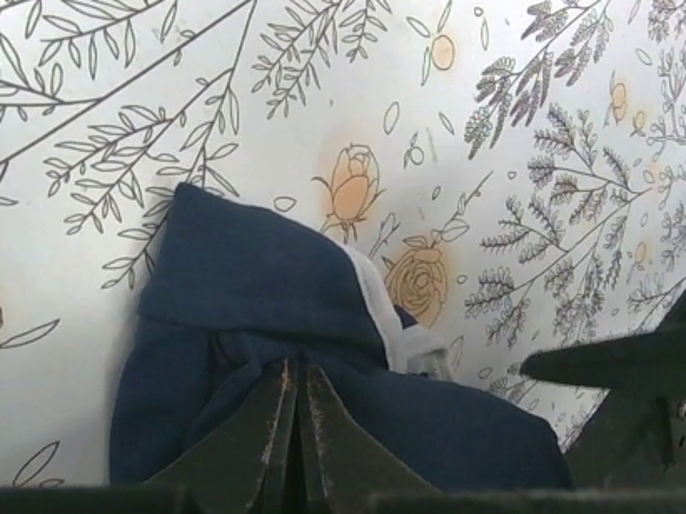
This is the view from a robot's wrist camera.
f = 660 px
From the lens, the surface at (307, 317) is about 143 mm away.
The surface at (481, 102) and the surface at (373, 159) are 46 mm apart.
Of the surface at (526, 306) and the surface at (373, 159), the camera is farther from the surface at (526, 306).
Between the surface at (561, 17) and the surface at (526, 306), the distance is 93 mm.
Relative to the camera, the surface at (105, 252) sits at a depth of 124 mm.
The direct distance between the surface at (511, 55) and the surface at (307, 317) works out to 109 mm.
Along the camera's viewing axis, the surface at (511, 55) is 201 mm out.
